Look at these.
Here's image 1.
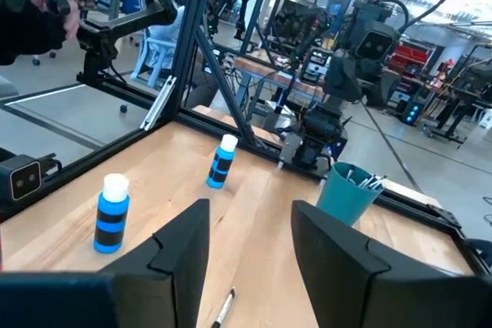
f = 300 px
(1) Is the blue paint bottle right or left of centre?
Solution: left
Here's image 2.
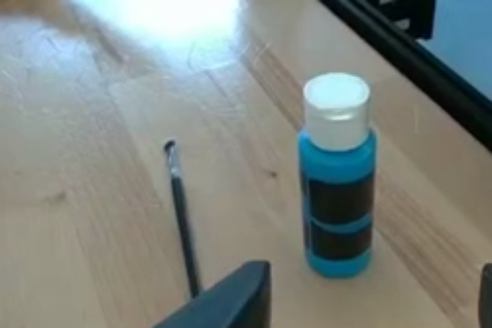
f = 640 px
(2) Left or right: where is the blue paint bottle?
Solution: right
